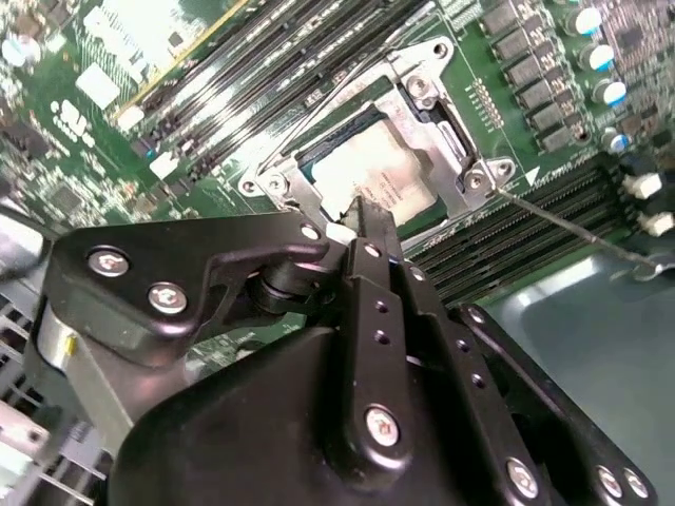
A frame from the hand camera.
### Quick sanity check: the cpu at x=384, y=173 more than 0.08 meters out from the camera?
yes

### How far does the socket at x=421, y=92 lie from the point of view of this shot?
0.158 meters

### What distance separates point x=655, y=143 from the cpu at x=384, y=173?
0.112 meters

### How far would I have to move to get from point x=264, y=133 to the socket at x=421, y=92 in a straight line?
0.064 meters

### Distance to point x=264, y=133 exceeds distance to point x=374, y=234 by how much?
0.029 meters

